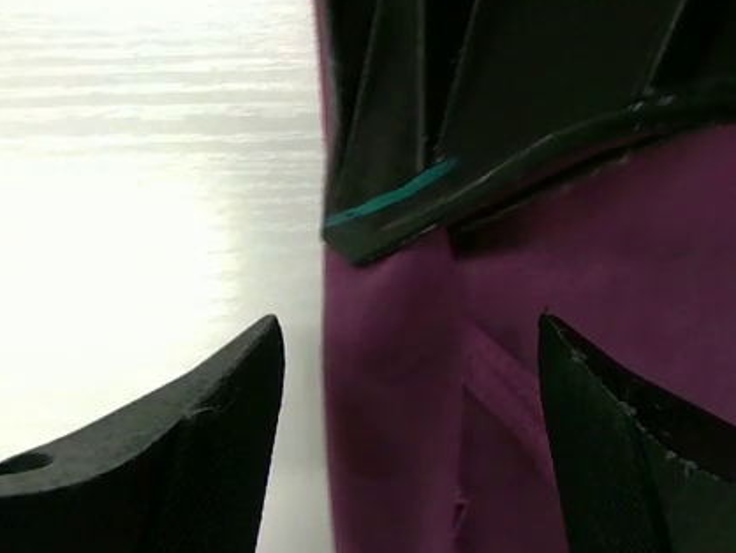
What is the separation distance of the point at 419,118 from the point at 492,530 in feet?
0.40

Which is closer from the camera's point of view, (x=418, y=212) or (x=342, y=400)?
(x=418, y=212)

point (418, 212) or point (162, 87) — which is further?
point (162, 87)

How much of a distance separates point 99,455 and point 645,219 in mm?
142

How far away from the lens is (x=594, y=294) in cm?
17.8

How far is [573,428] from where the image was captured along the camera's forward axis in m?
0.11

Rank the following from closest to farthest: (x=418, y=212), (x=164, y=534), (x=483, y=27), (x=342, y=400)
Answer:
(x=164, y=534) < (x=483, y=27) < (x=418, y=212) < (x=342, y=400)

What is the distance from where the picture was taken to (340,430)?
0.535ft

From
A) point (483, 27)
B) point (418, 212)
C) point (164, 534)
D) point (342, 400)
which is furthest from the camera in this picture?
point (342, 400)

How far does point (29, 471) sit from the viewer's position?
0.246ft

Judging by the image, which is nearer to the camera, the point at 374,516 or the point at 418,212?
the point at 418,212

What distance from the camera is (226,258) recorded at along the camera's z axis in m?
0.17

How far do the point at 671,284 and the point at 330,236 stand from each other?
0.09 meters

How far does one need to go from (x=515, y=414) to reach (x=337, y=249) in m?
0.07

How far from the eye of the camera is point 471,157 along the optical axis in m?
0.11

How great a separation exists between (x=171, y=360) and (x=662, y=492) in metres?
0.13

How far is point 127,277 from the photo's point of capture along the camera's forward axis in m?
0.17

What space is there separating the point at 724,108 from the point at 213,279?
0.427 feet

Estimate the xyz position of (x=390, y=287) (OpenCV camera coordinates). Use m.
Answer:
(0.005, 0.002, 0.148)

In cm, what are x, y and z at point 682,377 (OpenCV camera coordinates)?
(8.6, 2.8, 18.4)

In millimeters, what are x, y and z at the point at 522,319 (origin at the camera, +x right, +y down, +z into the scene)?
(40, 11, 179)

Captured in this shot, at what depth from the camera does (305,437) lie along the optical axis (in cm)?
18.3

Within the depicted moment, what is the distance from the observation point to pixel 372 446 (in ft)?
0.54
